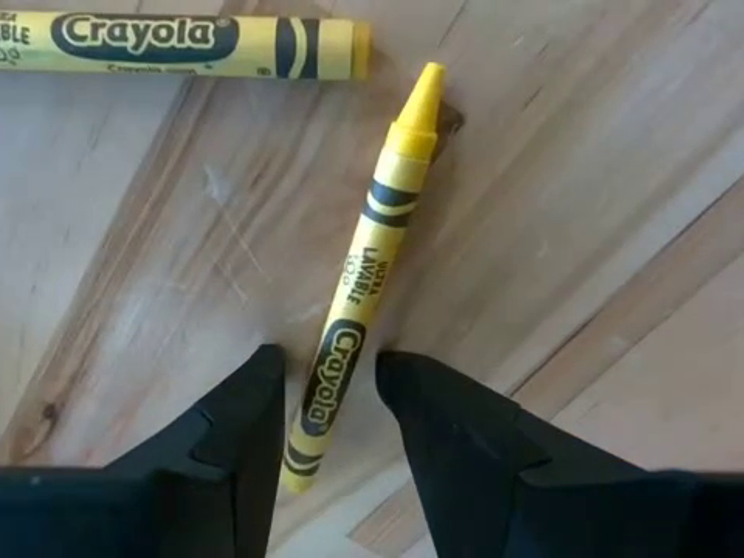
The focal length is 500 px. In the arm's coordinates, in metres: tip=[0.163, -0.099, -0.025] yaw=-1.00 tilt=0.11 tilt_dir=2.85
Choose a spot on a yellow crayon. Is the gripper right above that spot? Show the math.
Yellow crayon: pixel (358, 285)
Spot straight below the gripper: (350, 370)
Offset right in the picture ≈ 0.001 m
Offset up in the picture ≈ 0.026 m
Picture right, in the arm's axes = (cos(yaw), sin(yaw)) = (cos(-1.00), sin(-1.00)) = (0.540, -0.841)
Picture up, in the arm's axes = (-sin(yaw), cos(yaw)) = (0.841, 0.540)
Move = offset right · picture right + offset up · picture up = 0.001 · (0.540, -0.841) + 0.026 · (0.841, 0.540) = (0.022, 0.013) m
Target = tip + move = (0.163, -0.099) + (0.022, 0.013) = (0.185, -0.086) m
Length of the move = √(0.022² + 0.013²) = 0.026 m
Lined up (within 0.02 m)? 0.026 ≥ 0.02, so no
